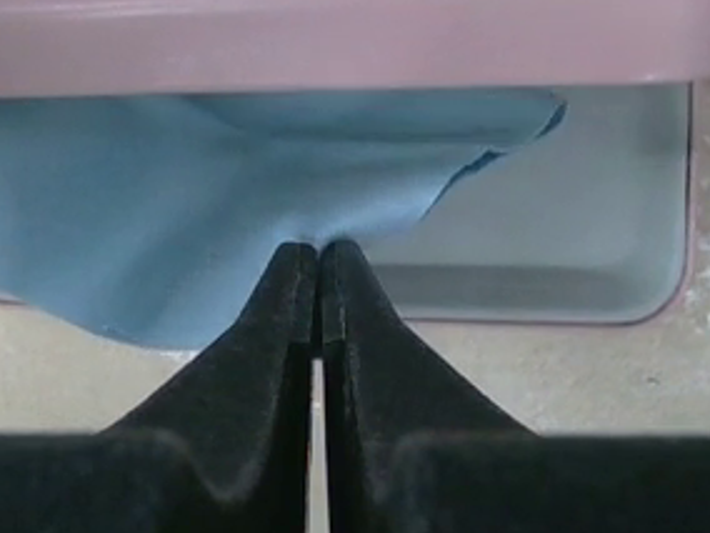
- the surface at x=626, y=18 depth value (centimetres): 11
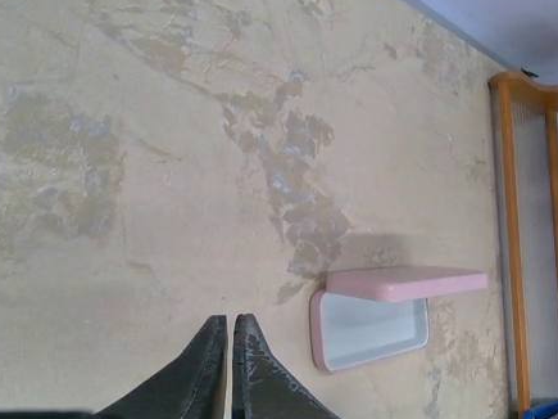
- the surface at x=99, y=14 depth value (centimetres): 33
